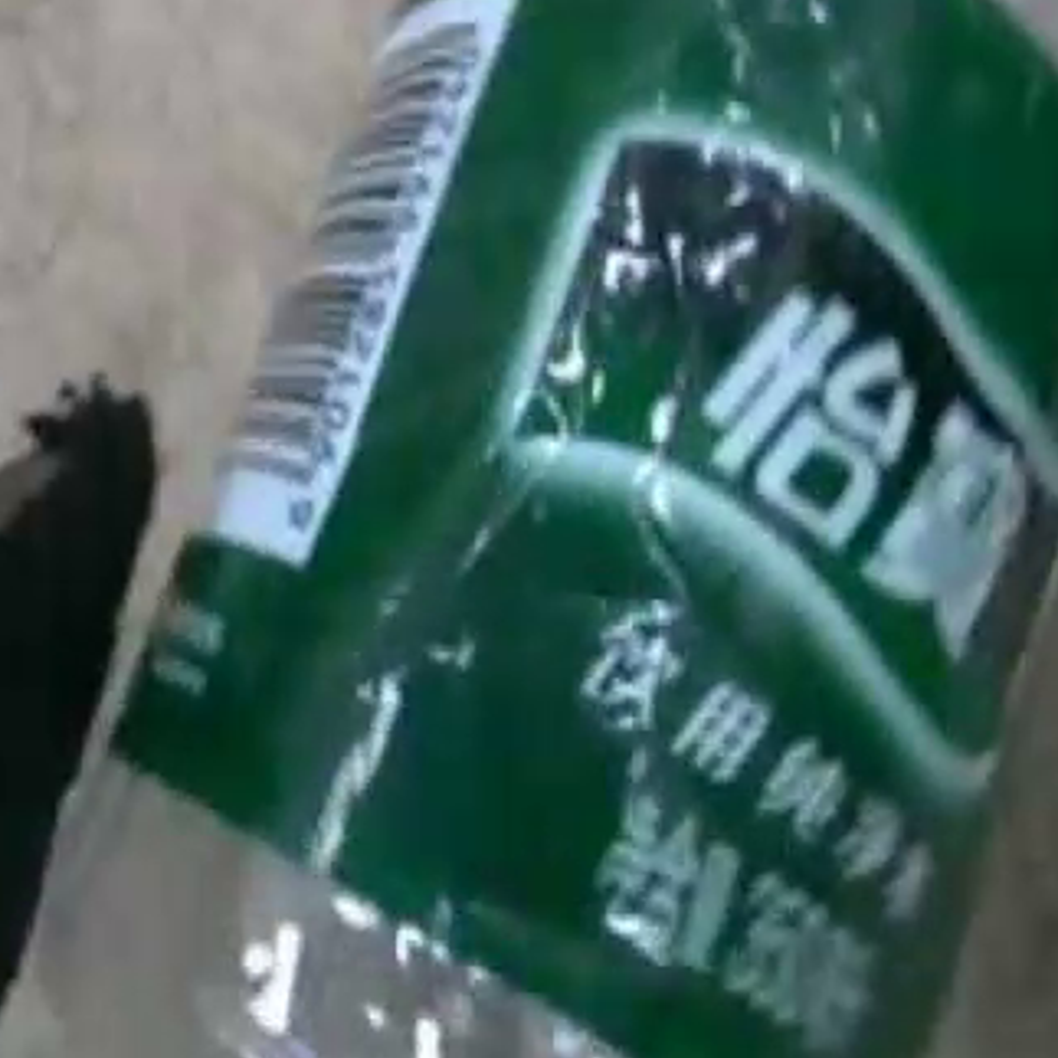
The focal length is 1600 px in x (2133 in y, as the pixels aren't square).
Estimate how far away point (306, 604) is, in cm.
9.1
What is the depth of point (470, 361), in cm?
9.1
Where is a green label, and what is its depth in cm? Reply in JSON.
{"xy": [604, 604], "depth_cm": 8.8}
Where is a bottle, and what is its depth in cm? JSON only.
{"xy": [473, 1013], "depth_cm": 8.6}
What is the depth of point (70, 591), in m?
0.112
